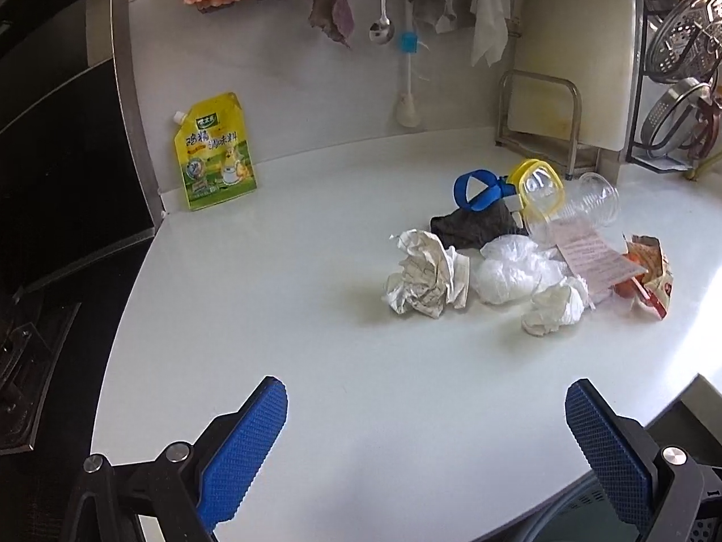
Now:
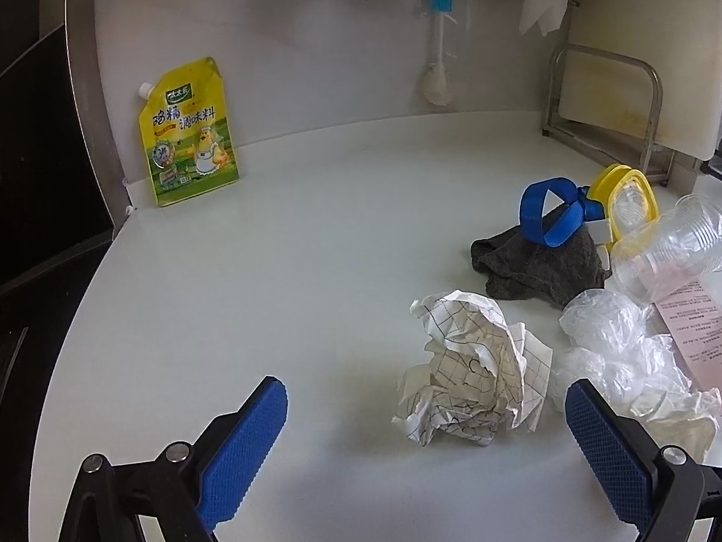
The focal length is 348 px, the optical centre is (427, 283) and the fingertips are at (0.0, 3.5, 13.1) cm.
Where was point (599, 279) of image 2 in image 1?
[512, 230]
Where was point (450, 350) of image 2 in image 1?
[410, 255]
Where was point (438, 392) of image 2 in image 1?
[407, 282]
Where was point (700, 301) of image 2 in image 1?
[593, 243]
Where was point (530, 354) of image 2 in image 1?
[458, 263]
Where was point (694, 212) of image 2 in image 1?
[585, 185]
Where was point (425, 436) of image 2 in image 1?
[400, 306]
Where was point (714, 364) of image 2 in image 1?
[593, 273]
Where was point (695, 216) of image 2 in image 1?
[585, 187]
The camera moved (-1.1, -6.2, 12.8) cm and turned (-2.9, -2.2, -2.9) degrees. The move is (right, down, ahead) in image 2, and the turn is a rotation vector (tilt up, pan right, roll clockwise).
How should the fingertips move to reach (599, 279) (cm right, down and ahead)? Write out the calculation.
Same point in image 1: (512, 230)
Lens distortion: too large to triangulate
Estimated depth ≈ 21.1 cm
Right of the camera ≈ 11.4 cm
Down from the camera ≈ -0.3 cm
From the fingertips = (right, down, depth) - fingertips = (11.4, -0.3, 21.1) - (0.0, 3.5, 13.1) = (11.4, -3.8, 8.0) cm
Between the fingers? no
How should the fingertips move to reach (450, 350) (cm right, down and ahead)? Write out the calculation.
Same point in image 1: (410, 255)
Lens distortion: small
Corrected for the turn = (410, 255) rotated by (2.9, 2.2, 2.9) degrees = (425, 237)
Shift in y = 237 - 350 = -113 px
Pixels from centre = 237 - 283 = -46 px
Depth = (focal length * move down - pixels from centre * move ahead) / shift = (348 * (-6.2) - (-46) * 12.8) / (-113) = (-2157.6 - (-588.8)) / (-113) = -1568.8 / (-113) = 13.9 cm
Right of the camera = (x - centre x) * depth / focal length = (450 - 427) * 13.9 / 348 = 0.9 cm
Down from the camera = (y - centre y) * depth / focal length = (350 - 283) * 13.9 / 348 = 2.7 cm
From the fingertips = (right, down, depth) - fingertips = (0.9, 2.7, 13.9) - (0.0, 3.5, 13.1) = (0.9, -0.8, 0.8) cm
Between the fingers? maybe
